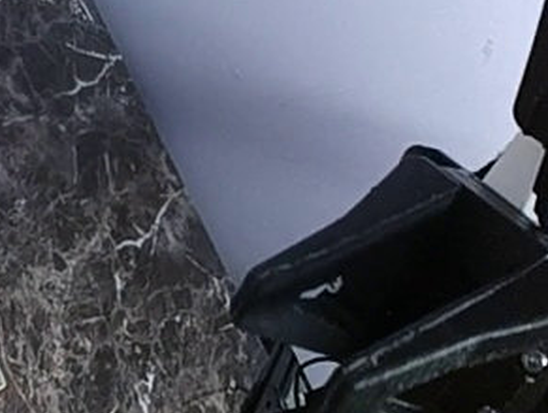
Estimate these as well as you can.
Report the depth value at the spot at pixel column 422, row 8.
The depth is 72.9 centimeters.
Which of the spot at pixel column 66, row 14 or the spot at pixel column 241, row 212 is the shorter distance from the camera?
Going with the spot at pixel column 66, row 14.
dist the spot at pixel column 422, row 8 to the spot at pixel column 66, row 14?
41.1 centimeters
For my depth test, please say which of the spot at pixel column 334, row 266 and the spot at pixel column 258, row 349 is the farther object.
The spot at pixel column 258, row 349 lies farther out.
